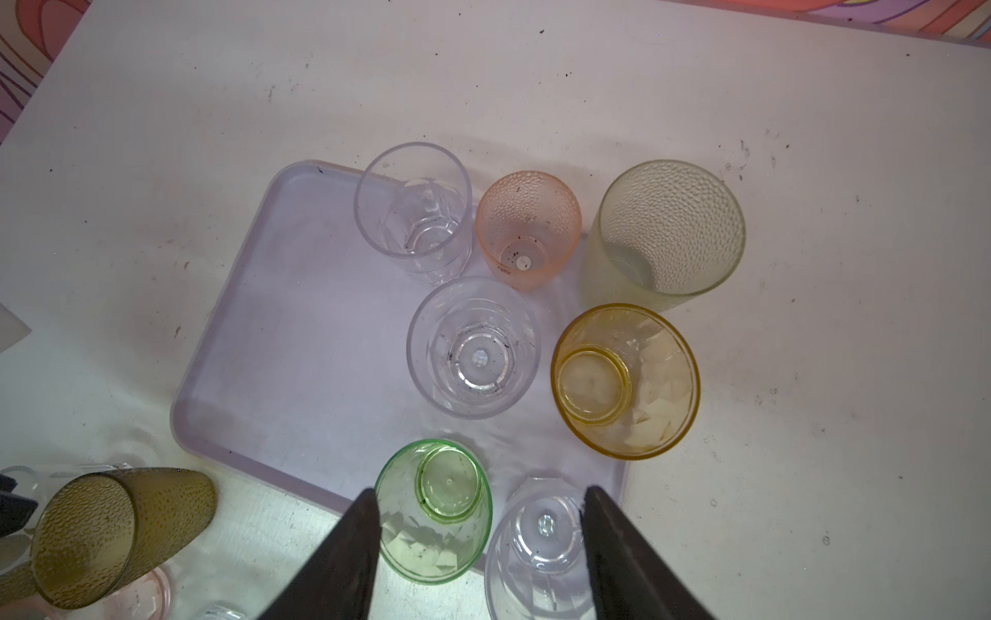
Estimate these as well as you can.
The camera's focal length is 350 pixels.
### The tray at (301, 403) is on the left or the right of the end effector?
left

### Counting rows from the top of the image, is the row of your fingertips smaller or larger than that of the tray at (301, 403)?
larger

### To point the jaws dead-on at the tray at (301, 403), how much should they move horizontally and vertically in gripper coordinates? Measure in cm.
left by 15.0; down by 11.9

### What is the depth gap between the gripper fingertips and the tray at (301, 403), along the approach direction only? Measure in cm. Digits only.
17.8

